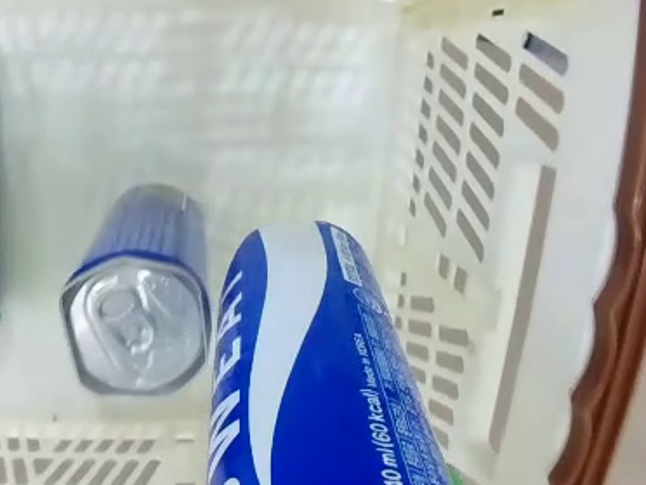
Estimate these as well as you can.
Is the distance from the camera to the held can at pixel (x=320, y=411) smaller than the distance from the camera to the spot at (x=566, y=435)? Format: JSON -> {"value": true}
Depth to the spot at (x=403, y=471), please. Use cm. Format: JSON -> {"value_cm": 11}
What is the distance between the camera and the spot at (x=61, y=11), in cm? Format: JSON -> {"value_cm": 27}
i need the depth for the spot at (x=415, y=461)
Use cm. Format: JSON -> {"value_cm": 11}
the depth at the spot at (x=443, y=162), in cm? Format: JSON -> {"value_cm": 27}
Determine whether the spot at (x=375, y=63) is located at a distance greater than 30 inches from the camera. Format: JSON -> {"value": false}
